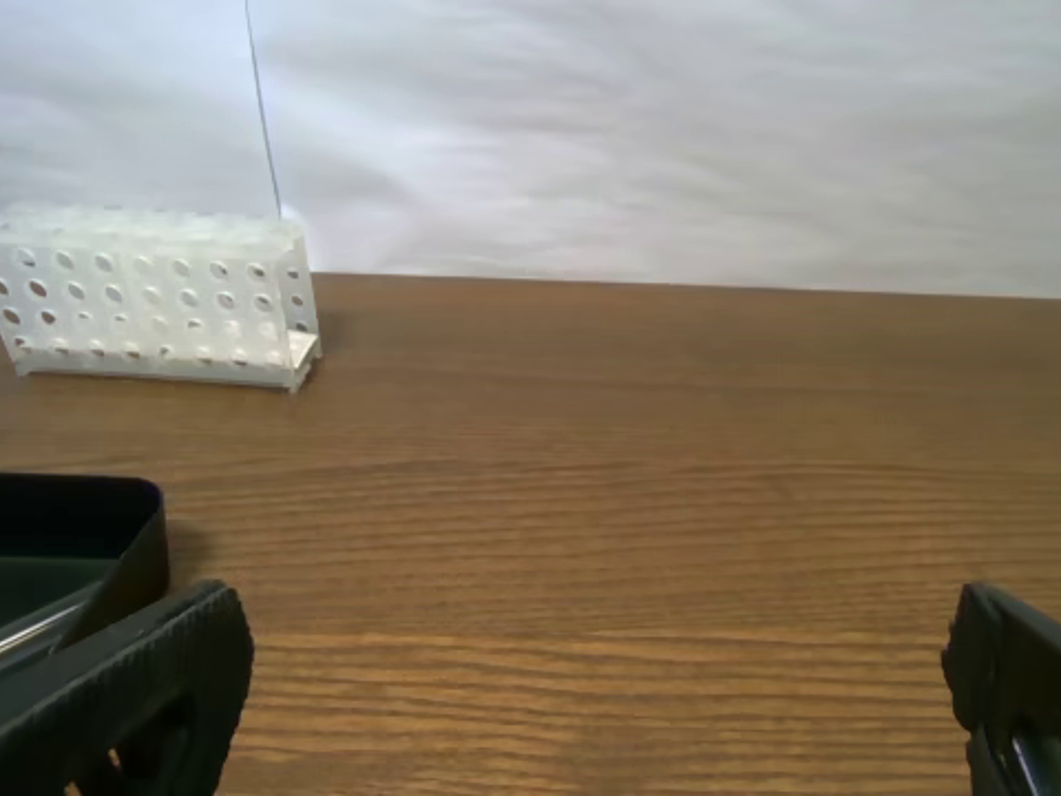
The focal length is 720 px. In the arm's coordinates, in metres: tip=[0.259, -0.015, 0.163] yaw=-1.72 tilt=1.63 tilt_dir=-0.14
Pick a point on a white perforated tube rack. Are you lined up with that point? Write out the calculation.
White perforated tube rack: at (153, 295)
Where the gripper would land if lowered straight down: below the picture
Offset right in the picture ~ -0.280 m
Offset up in the picture ~ 0.311 m
Picture right, in the arm's axes = (cos(yaw), sin(yaw)) = (cos(-1.72), sin(-1.72)) = (-0.149, -0.989)
Picture up, in the arm's axes = (-sin(yaw), cos(yaw)) = (0.989, -0.149)
Move = offset right * picture right + offset up * picture up = -0.280 * (-0.149, -0.989) + 0.311 * (0.989, -0.149) = (0.349, 0.231) m
Target = tip + move = (0.259, -0.015) + (0.349, 0.231) = (0.608, 0.216) m
Distance to move = sqrt(0.349**2 + 0.231**2) = 0.419 m
Lined up (within 0.02 m)? 0.419 >= 0.02, so no
